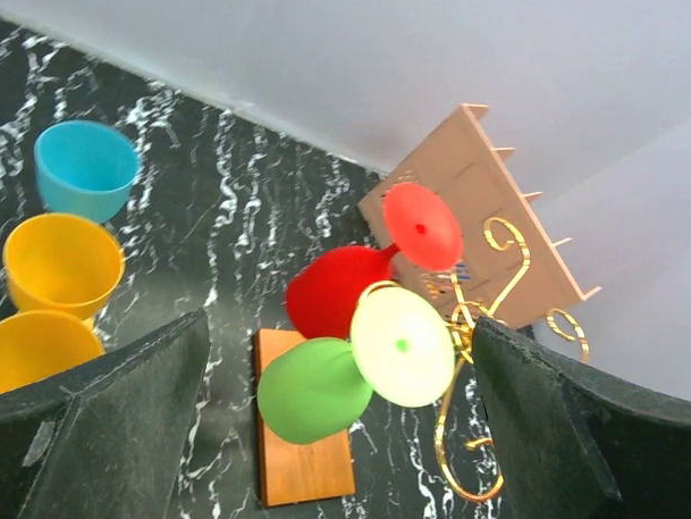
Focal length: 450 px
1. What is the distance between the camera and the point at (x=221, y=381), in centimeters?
54.5 cm.
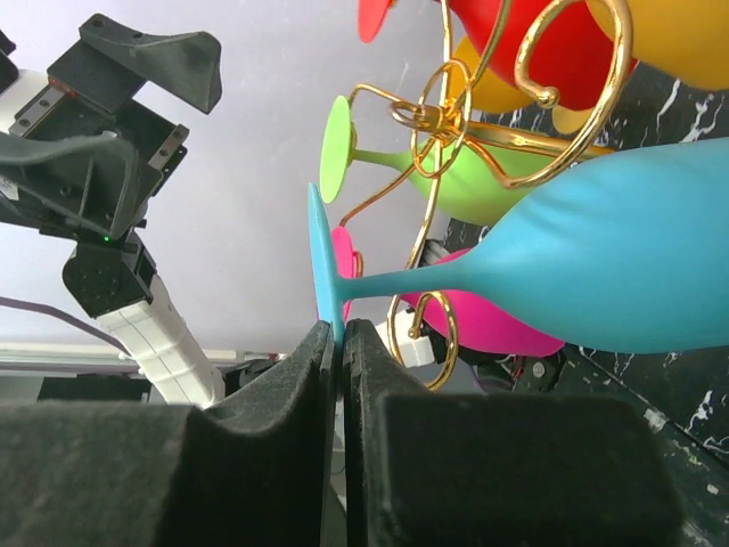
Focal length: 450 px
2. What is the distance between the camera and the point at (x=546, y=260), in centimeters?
15.0 cm.
